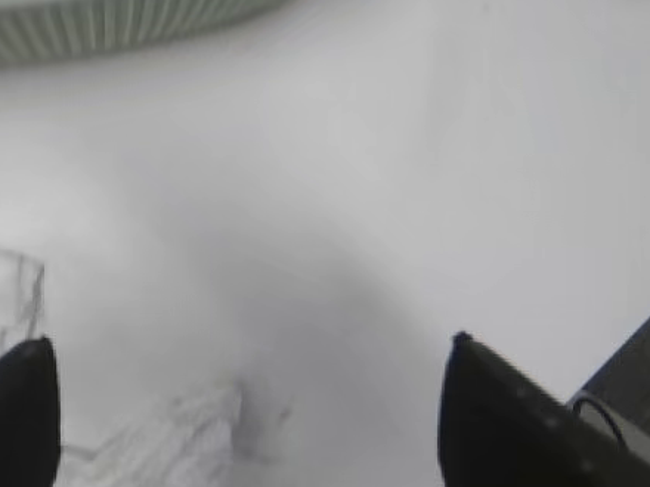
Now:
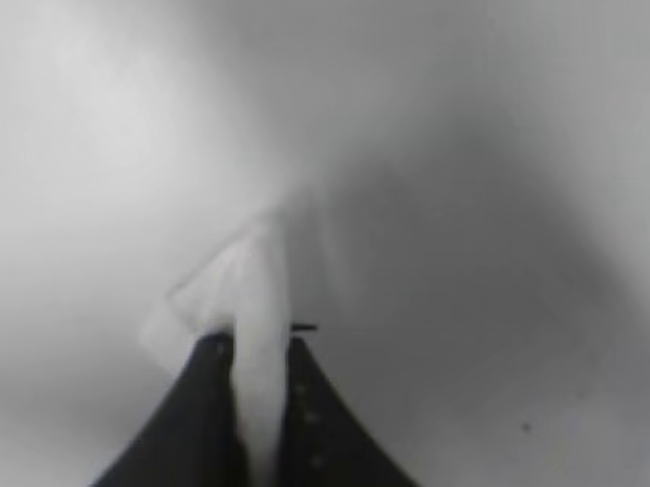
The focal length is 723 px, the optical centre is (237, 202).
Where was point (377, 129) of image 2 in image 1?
[10, 235]
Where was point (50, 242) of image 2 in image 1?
out of view
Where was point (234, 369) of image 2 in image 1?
on the gripper
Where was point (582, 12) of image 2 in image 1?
[93, 178]
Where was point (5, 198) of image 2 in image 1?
out of view
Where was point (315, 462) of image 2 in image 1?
on the gripper
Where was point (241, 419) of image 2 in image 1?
on the gripper
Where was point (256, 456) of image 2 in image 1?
on the gripper
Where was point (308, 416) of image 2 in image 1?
on the gripper
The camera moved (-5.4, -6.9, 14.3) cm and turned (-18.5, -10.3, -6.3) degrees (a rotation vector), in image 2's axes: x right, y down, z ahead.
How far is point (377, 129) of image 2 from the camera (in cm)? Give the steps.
Match in image 1: (10, 235)
Lens distortion: small
Corrected for the turn = (10, 235) rotated by (18.5, 10.3, 6.3) degrees = (152, -19)
Parallax in x = 152 - 377 = -225 px
Pixels from centre = 152 - 237 = -85 px
Depth = (focal length × move right - pixels from centre × move ahead) / parallax = (723 × (-5.4) - (-85) × 14.3) / (-225) = (-3904.2 - (-1215.5)) / (-225) = -2688.7 / (-225) = 11.9 cm
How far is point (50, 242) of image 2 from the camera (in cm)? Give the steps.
Match in image 1: out of view, so can't triangulate
Depth by eye ≈ 12.9 cm
